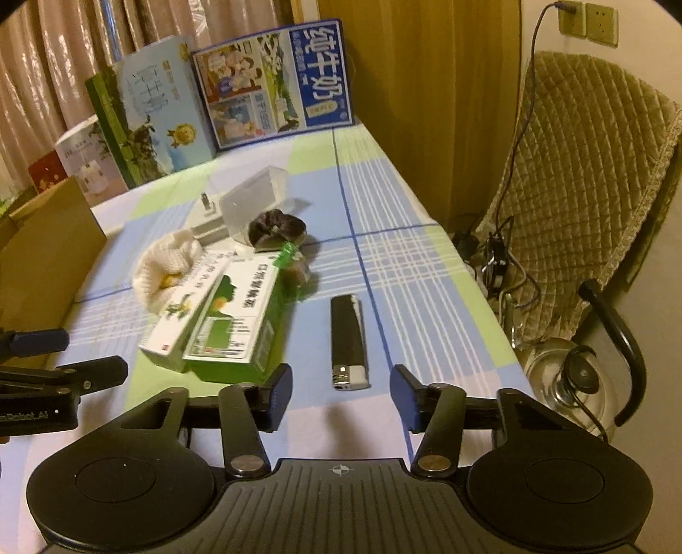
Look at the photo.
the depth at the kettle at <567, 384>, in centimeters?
29.9 centimeters from the camera.
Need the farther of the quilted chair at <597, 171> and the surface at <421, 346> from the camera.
I'd go with the quilted chair at <597, 171>.
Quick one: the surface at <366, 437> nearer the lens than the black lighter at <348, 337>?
yes
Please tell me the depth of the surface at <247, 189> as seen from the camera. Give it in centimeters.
Looks like 32.6 centimeters.
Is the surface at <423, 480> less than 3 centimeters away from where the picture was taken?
no
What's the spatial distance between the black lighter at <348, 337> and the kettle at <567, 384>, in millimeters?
That's roughly 284 millimeters.
